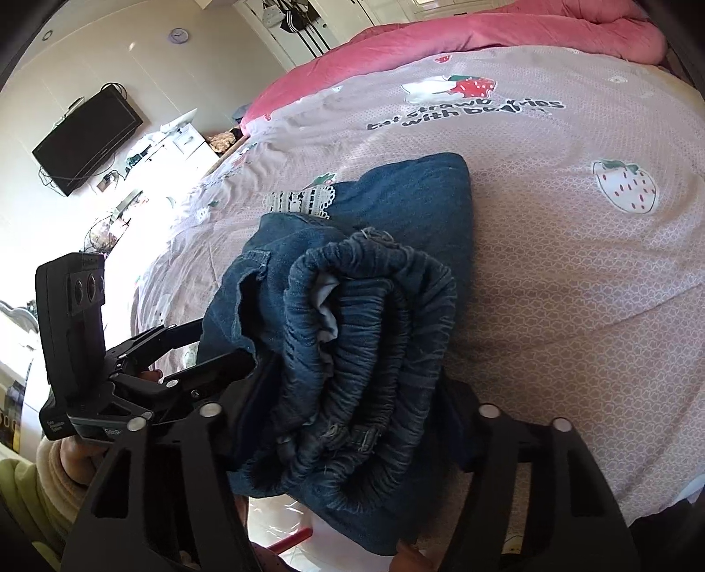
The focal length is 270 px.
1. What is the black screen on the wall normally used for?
Watching shows or videos
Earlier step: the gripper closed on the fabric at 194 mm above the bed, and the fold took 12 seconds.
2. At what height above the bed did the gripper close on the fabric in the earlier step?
The gripper closed on the fabric at 194 mm above the bed.
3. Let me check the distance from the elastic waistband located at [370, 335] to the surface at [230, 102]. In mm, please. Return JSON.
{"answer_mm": 2848}
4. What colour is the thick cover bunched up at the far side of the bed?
The thick cover is pink.
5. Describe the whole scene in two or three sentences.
A folded denim garment with a gathered waistband lies on a bed covered with a strawberry-patterned sheet, and black gripper parts are around it. A thick bright cover is bunched at the far side of the bed. A screen is mounted on the wall to the left, above a cluttered white surface.
